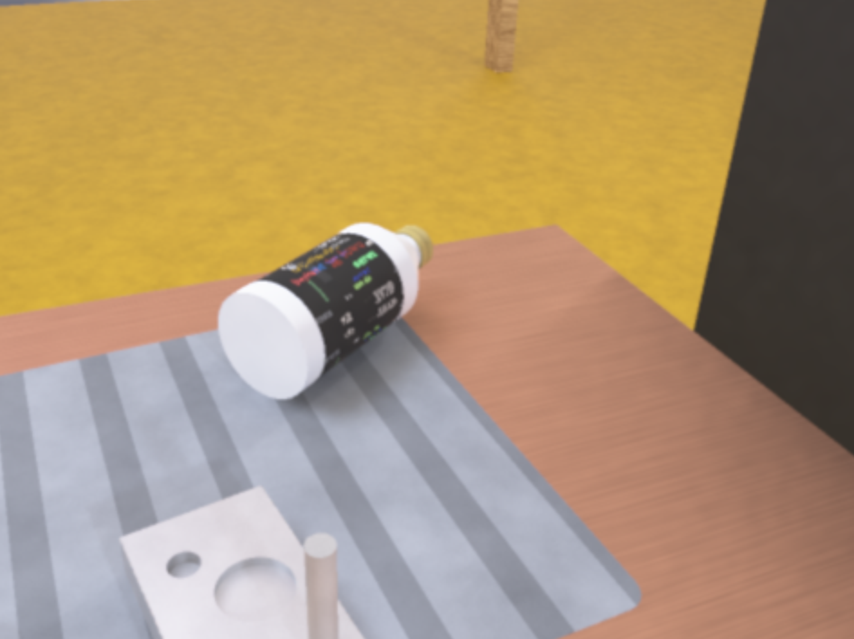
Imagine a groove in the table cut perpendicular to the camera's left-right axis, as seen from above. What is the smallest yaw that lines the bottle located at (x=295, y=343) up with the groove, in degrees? 31
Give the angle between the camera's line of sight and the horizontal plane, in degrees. 31
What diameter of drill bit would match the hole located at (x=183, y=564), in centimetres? 1.5
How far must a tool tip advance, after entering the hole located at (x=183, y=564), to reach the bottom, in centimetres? 0.7
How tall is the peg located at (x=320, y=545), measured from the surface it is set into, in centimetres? 5.8
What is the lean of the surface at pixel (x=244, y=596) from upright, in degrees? 90
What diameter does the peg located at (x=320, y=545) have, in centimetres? 1.1
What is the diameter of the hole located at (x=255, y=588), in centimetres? 3.4
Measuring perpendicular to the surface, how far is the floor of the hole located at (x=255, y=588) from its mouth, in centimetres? 0.5
